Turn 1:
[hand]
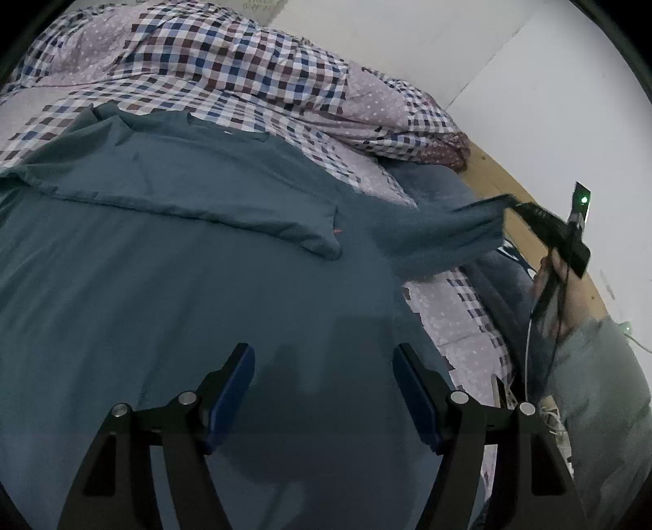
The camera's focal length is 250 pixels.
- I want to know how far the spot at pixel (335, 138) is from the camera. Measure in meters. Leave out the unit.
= 0.678
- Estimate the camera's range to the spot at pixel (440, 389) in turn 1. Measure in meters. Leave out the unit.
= 0.074
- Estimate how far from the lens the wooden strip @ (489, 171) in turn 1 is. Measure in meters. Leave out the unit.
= 0.847
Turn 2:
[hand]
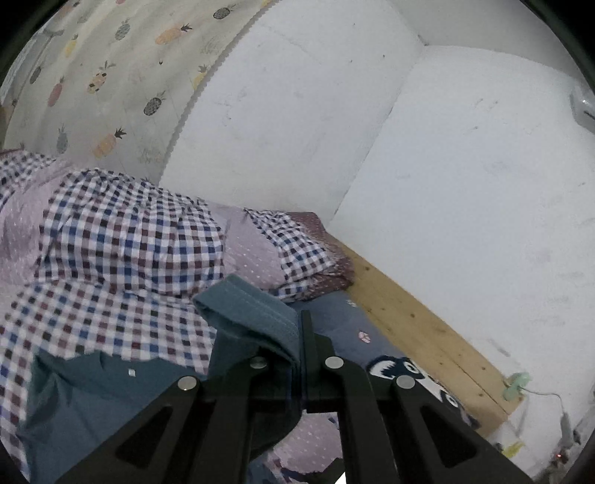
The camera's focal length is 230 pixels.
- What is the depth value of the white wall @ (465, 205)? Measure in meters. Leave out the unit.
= 0.847
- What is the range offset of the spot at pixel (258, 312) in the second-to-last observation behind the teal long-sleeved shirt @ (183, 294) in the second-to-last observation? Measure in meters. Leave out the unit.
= 0.030
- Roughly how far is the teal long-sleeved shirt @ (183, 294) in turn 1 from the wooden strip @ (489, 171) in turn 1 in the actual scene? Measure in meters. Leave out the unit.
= 1.193
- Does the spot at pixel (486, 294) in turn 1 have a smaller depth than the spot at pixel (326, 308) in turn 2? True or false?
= True
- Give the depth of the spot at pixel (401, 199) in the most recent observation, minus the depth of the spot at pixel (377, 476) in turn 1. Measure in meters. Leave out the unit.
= 0.978
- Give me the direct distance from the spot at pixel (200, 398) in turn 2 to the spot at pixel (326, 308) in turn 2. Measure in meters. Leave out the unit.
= 0.955
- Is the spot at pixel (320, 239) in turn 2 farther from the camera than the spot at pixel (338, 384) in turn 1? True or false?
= True
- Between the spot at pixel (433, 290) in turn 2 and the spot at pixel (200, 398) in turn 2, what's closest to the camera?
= spot at pixel (200, 398) in turn 2
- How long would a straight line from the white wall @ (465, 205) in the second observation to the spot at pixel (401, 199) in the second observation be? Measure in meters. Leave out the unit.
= 0.373
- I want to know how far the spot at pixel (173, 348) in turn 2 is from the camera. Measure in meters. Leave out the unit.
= 0.514
